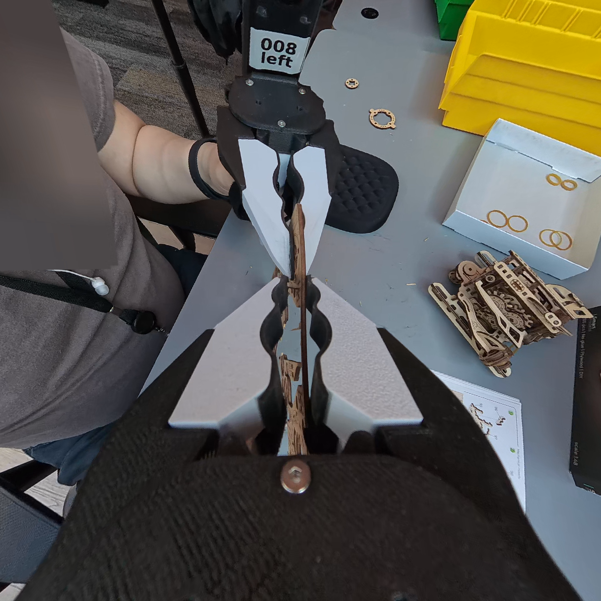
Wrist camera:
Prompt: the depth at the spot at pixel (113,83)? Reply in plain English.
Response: The depth of the spot at pixel (113,83) is 1.425m.

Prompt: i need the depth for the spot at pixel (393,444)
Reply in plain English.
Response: Looking through the camera, the spot at pixel (393,444) is about 0.059m away.

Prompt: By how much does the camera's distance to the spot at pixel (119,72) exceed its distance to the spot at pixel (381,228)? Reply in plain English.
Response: Relative to the camera, the spot at pixel (119,72) is deeper than the spot at pixel (381,228) by 1.103m.

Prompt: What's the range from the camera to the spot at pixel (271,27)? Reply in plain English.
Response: From where the picture was taken, the spot at pixel (271,27) is about 0.158m away.

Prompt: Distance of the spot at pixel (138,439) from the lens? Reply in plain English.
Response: The spot at pixel (138,439) lies at roughly 0.060m from the camera.

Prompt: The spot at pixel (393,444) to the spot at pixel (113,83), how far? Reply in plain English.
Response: As the crow flies, the spot at pixel (393,444) to the spot at pixel (113,83) is 2.147m.

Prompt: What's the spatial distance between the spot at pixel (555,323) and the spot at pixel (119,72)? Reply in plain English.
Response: A straight line from the spot at pixel (555,323) to the spot at pixel (119,72) would be 2.218m long.

